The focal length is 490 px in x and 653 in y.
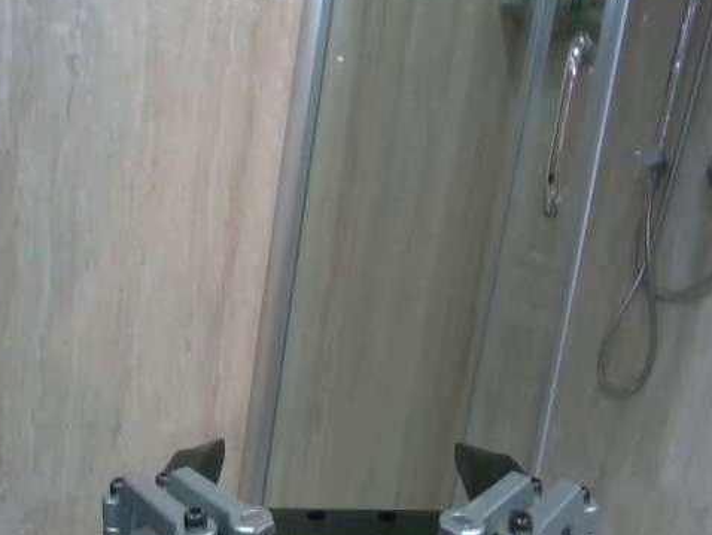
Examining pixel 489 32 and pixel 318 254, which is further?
pixel 318 254

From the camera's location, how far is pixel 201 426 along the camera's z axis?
0.760m

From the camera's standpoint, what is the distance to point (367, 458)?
0.699 metres

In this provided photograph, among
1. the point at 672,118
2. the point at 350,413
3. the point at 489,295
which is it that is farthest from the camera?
the point at 672,118

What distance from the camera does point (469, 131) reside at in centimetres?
63.6

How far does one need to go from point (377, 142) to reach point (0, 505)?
610mm

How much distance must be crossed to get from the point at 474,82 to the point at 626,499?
0.948 meters

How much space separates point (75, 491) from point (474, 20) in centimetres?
70.3

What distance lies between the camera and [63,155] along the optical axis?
1.803ft

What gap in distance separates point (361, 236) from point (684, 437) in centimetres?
89.2

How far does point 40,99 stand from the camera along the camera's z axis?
20.62 inches

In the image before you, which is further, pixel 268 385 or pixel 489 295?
pixel 268 385

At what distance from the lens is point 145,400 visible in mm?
679

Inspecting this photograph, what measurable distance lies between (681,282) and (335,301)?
0.871 metres

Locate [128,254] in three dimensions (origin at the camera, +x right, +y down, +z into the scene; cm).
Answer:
(-30.5, -1.4, 62.7)

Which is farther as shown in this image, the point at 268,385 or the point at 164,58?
the point at 268,385

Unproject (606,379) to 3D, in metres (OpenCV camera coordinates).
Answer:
(0.610, 0.206, 1.235)

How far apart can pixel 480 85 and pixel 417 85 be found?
90 millimetres

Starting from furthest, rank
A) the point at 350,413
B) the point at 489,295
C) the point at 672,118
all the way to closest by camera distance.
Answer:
the point at 672,118, the point at 350,413, the point at 489,295

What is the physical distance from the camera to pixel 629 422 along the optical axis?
1.199 metres

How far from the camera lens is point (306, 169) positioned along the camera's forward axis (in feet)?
2.595

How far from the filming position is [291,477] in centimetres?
78.3

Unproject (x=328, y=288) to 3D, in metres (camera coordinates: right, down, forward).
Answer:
(-0.046, 0.024, 0.757)
